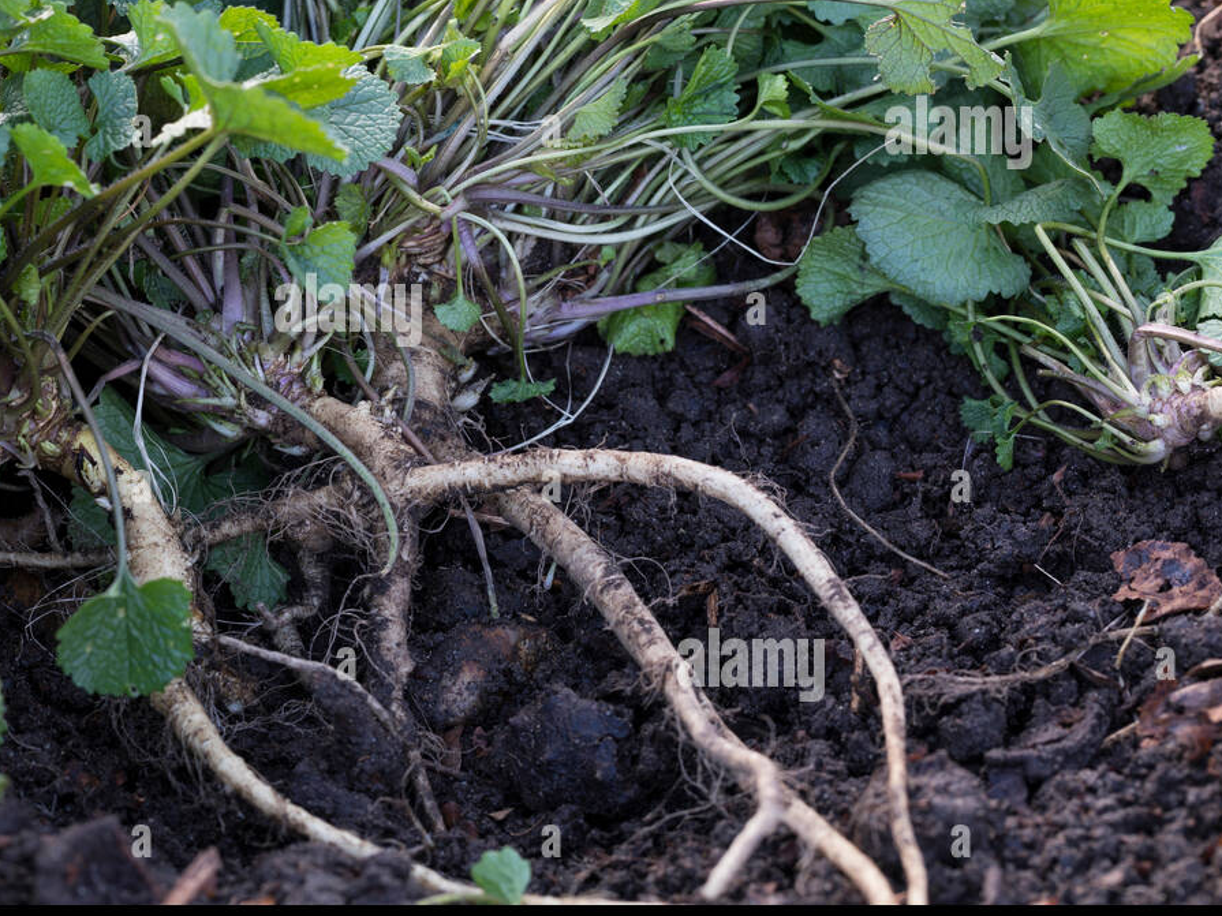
Determine whether the forked root at pixel (612, 605) is located at a distance greater than 100 centimetres from the camera. (yes/no)

no

Determine whether the spot at pixel (1071, 105) is located at a distance greater than 38 centimetres from the camera. (yes/no)

yes

Determine whether the spot at pixel (1195, 270) is located at a distance greater than 30 centimetres from the camera. (yes/no)

yes

Determine whether the spot at pixel (524, 818) is located at a distance greater than 93 centimetres from the camera. (yes/no)

no

Determine whether the spot at pixel (509, 213) is located at a distance greater than 100 centimetres from the camera. (yes/no)

no

Distance of the forked root at pixel (612, 605) relative to the spot at pixel (509, 213)? A rough figure will do. Tell me briefly.

16 centimetres

Distance from the spot at pixel (1195, 270) to the spot at pixel (1071, 105)? A rough figure will do. Tell me briefly.

8 centimetres

